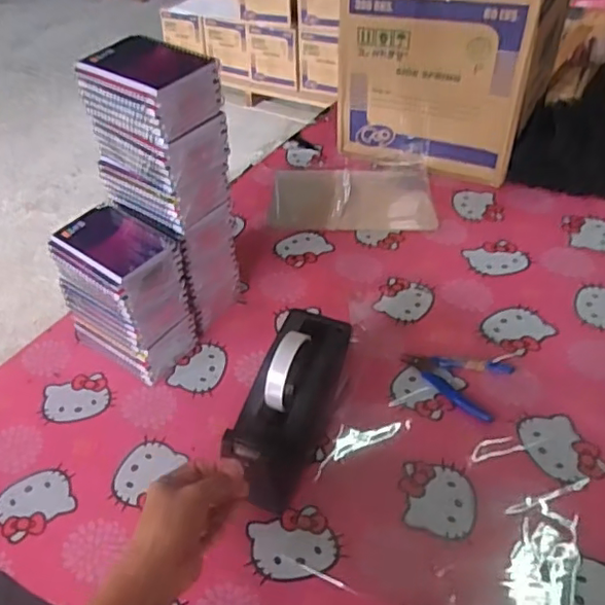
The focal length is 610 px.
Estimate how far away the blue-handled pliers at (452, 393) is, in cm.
72.1
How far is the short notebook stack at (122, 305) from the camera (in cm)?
74.7
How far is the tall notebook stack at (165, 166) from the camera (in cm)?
75.3
